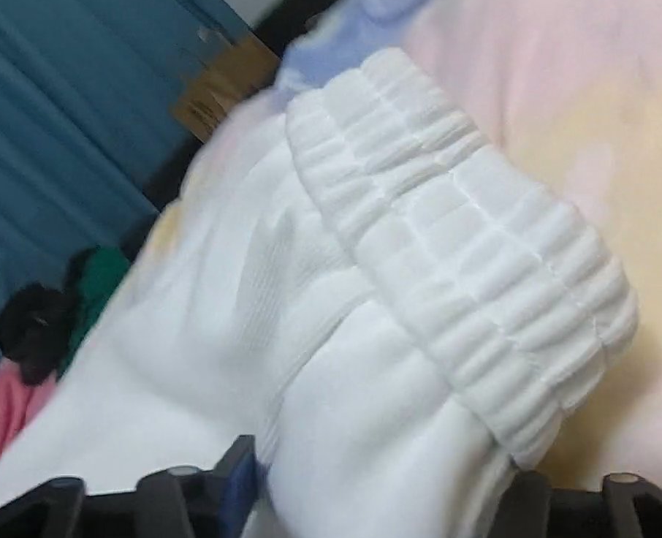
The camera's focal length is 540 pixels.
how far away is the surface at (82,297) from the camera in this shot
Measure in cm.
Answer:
About 111.9 cm.
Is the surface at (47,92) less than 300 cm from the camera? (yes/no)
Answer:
Yes.
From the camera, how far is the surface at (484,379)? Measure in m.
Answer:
About 0.096 m.
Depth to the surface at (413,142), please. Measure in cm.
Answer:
About 11.9 cm.
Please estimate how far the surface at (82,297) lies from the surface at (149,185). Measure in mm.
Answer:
About 505 mm.
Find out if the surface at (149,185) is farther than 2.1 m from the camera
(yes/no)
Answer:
No.
